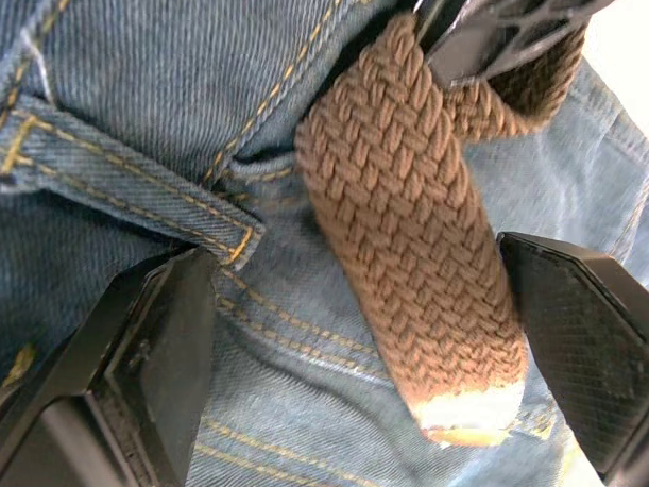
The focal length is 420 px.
What's the distance from my viewpoint to the braided belt at x=412, y=231?
Options: 9 cm | 5 cm | 25 cm | 15 cm
9 cm

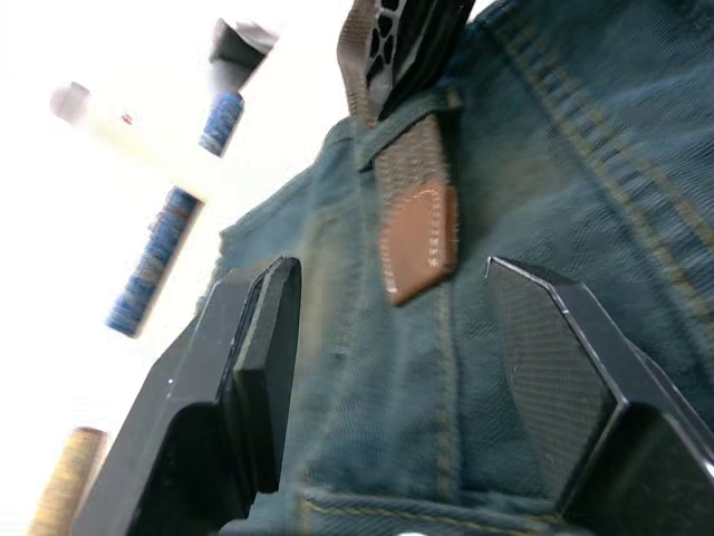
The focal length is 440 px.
What's the distance from my viewpoint to the braided belt at x=407, y=146?
Options: 35 cm | 16 cm
16 cm

